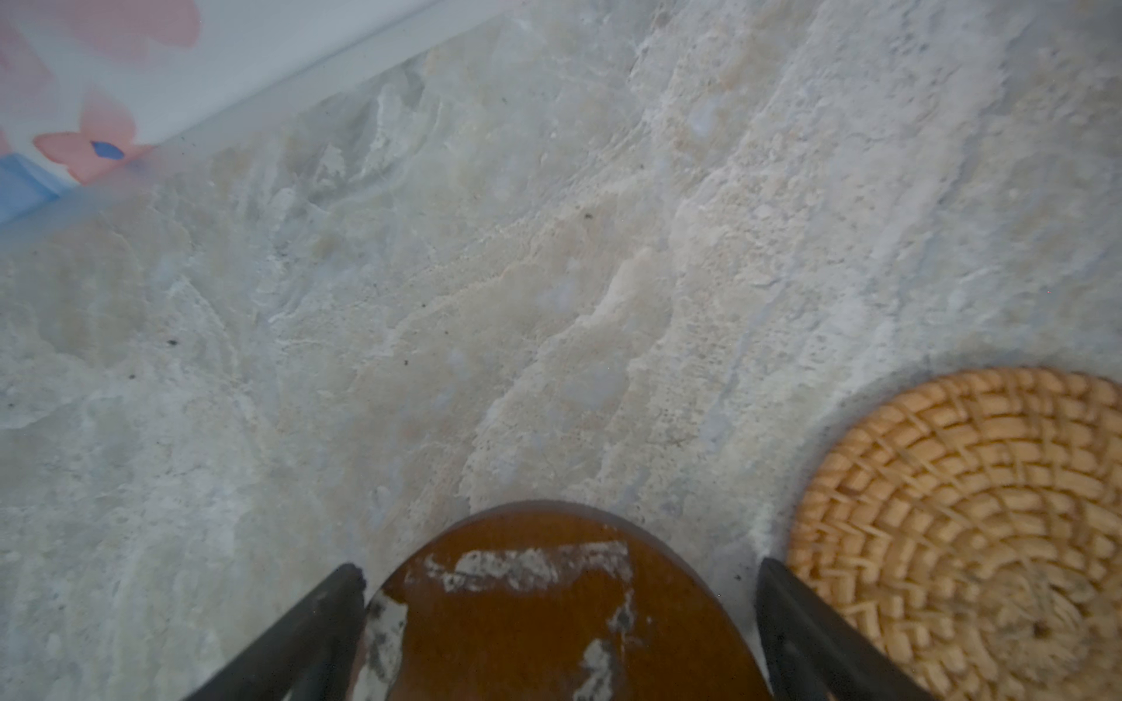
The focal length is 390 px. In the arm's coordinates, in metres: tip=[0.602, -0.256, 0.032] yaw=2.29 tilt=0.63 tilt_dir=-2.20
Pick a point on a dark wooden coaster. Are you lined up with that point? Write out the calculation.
Dark wooden coaster: at (533, 631)
Going straight down, the gripper lands at: (548, 587)
Gap right in the image ≈ -0.001 m
Gap up in the image ≈ -0.003 m
Image right, in the arm's axes = (cos(yaw), sin(yaw)) = (cos(2.29), sin(2.29)) = (-0.659, 0.752)
Image up, in the arm's axes = (-sin(yaw), cos(yaw)) = (-0.752, -0.659)
Move = gap right * image right + gap up * image up = -0.001 * (-0.659, 0.752) + (-0.003) * (-0.752, -0.659) = (0.003, 0.001) m
Goal = tip + move = (0.602, -0.256) + (0.003, 0.001) = (0.605, -0.255) m
Distance to move = sqrt(0.003^2 + 0.001^2) = 0.003 m
Lined up (within 0.02 m)? 0.003 < 0.02, so yes
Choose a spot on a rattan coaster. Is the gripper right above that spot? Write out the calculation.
Rattan coaster: at (970, 533)
Going straight down, the gripper lands at: (548, 587)
Gap right in the image ≈ 0.097 m
Gap up in the image ≈ 0.014 m
Image right, in the arm's axes = (cos(yaw), sin(yaw)) = (cos(2.29), sin(2.29)) = (-0.659, 0.752)
Image up, in the arm's axes = (-sin(yaw), cos(yaw)) = (-0.752, -0.659)
Move = gap right * image right + gap up * image up = 0.097 * (-0.659, 0.752) + 0.014 * (-0.752, -0.659) = (-0.074, 0.064) m
Goal = tip + move = (0.602, -0.256) + (-0.074, 0.064) = (0.528, -0.192) m
Distance to move = sqrt((-0.074)^2 + 0.064^2) = 0.098 m
Lined up (within 0.02 m)? 0.098 >= 0.02, so no
